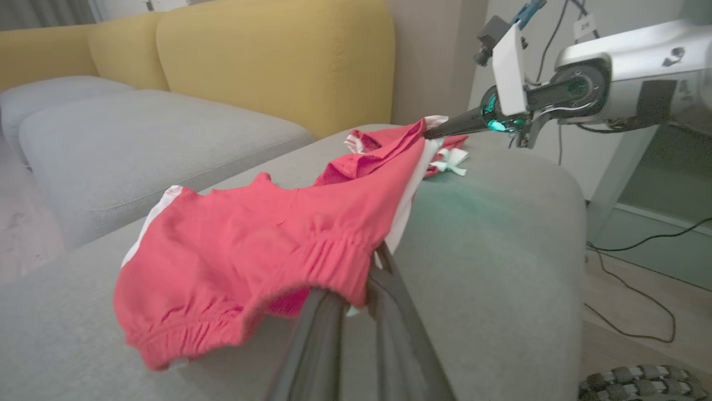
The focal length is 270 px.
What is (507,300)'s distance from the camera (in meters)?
0.25

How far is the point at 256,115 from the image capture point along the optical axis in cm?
79.7

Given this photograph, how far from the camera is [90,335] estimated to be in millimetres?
202

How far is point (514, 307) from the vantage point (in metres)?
0.24

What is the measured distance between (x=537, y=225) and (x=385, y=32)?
0.71m

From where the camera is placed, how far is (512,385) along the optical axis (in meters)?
0.19

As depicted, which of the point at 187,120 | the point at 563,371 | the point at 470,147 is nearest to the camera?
the point at 563,371

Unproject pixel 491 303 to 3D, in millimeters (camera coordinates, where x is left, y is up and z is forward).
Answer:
(-122, -82, 243)

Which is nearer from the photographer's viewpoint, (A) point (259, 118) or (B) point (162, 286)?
(B) point (162, 286)

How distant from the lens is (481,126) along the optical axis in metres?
0.28

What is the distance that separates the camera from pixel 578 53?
0.747 ft

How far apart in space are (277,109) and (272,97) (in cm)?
4.0

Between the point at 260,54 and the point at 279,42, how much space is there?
10.5 cm

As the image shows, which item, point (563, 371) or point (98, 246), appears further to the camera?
point (98, 246)

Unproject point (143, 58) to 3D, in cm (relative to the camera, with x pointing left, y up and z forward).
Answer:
(106.3, 77.0, 131.8)

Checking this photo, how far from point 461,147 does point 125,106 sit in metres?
1.07

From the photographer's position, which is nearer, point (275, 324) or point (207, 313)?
point (207, 313)

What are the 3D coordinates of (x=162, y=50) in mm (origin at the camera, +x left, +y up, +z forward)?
(888, 744, 1218)

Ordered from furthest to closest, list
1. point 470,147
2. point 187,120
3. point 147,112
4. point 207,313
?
1. point 147,112
2. point 187,120
3. point 470,147
4. point 207,313

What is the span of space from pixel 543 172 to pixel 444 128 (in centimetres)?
26.1

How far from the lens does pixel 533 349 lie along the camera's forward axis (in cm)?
21.6

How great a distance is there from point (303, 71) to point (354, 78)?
140 millimetres

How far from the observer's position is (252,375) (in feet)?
0.60
